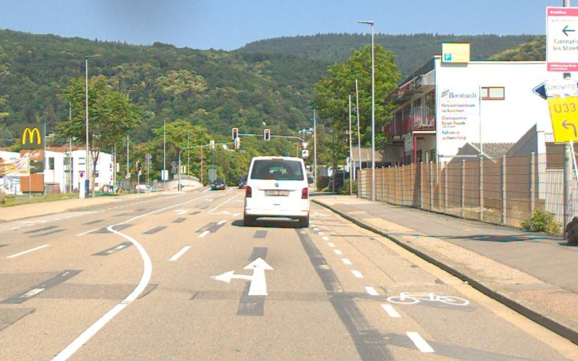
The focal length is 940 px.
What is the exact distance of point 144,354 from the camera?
27.1 ft

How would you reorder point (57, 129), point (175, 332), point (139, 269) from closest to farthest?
point (175, 332) < point (139, 269) < point (57, 129)

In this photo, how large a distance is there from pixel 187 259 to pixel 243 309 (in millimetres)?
6569

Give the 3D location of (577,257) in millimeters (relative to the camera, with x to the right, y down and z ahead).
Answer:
(4768, 1215, 15428)

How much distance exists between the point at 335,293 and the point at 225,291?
153 centimetres

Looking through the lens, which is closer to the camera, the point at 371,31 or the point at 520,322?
the point at 520,322

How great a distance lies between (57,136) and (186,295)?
6000cm

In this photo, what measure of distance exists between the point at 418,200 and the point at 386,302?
2440 cm

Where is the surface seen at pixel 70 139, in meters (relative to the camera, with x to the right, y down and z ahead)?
(-16.29, -2.95, 70.29)

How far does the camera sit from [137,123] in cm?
7303

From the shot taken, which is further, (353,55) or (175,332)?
(353,55)

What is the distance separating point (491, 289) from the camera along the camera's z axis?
500 inches

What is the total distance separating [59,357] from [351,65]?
6716 centimetres

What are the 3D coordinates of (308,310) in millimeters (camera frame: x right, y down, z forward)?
(241, 1490, 11295)

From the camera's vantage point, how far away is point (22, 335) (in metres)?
9.23

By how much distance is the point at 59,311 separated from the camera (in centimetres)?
1106

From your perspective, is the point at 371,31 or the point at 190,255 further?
the point at 371,31

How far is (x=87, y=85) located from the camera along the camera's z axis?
71.2m

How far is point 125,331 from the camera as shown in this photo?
9.55m

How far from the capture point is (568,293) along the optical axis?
11.8 metres

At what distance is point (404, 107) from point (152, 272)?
64.3 meters

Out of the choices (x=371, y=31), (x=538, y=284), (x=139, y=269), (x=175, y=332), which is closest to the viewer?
(x=175, y=332)

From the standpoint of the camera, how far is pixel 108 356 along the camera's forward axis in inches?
324
